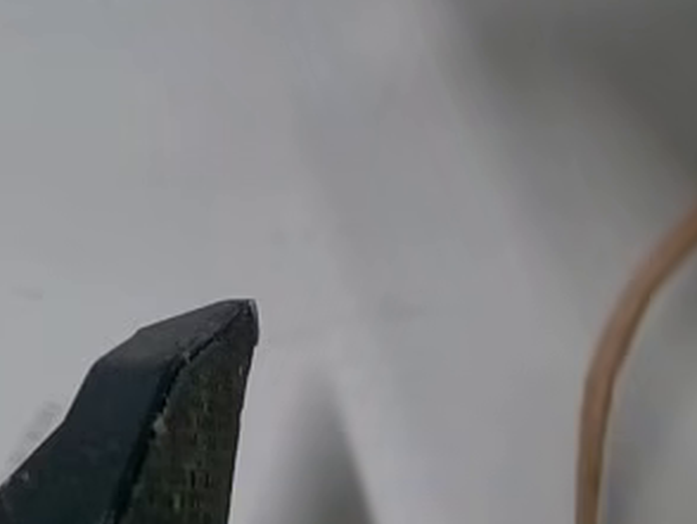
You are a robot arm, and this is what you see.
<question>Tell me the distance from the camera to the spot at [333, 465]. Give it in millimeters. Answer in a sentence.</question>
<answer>From where the picture was taken, the spot at [333, 465] is about 116 millimetres away.</answer>
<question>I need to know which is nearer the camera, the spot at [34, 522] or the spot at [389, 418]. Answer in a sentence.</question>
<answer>Out of the spot at [34, 522] and the spot at [389, 418], closest to the camera is the spot at [34, 522].</answer>
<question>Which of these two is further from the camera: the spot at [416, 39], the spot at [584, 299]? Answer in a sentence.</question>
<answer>Of the two, the spot at [416, 39] and the spot at [584, 299], the farther is the spot at [416, 39].</answer>
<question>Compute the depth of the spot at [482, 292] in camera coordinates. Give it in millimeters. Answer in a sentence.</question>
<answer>Along the camera's viewing axis, the spot at [482, 292] is 125 millimetres out.</answer>
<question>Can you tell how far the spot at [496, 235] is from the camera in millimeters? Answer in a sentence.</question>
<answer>In camera coordinates, the spot at [496, 235] has a depth of 130 millimetres.</answer>
